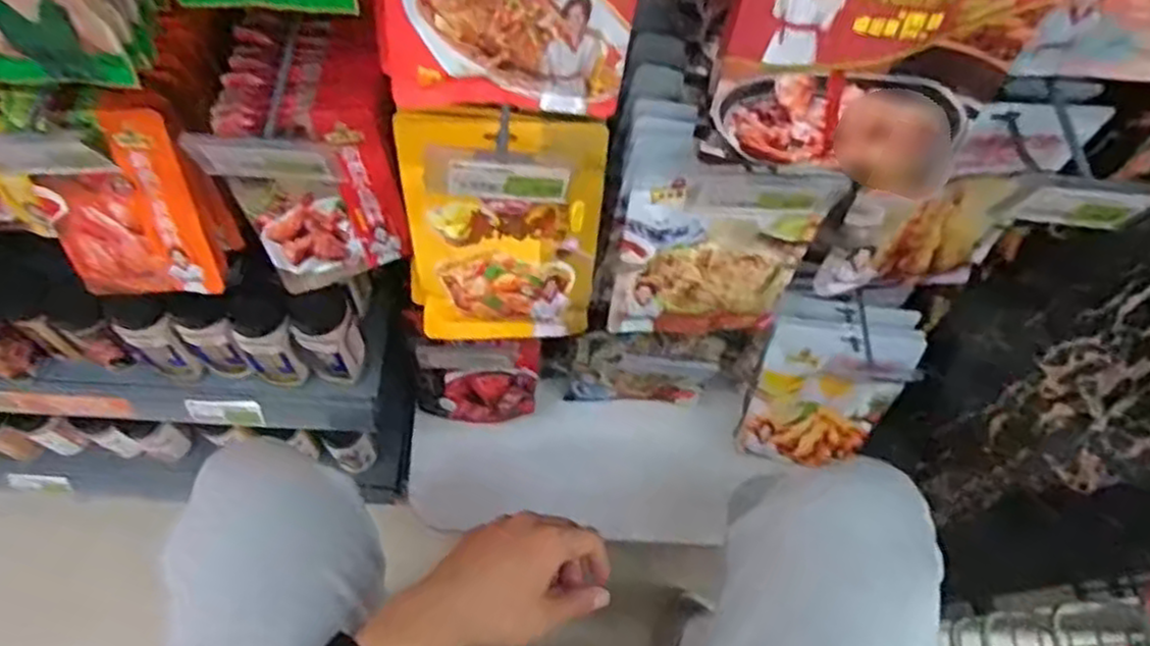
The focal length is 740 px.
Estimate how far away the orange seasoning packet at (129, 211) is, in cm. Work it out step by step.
Edges: (31, 190), (215, 190)
Actual size ~ 14.7 cm
Size in pixels = 215 - 31 = 184 px
Distance = focal length * actual size / size in pixels = 740 * 14.7 / 184 = 59.1 cm
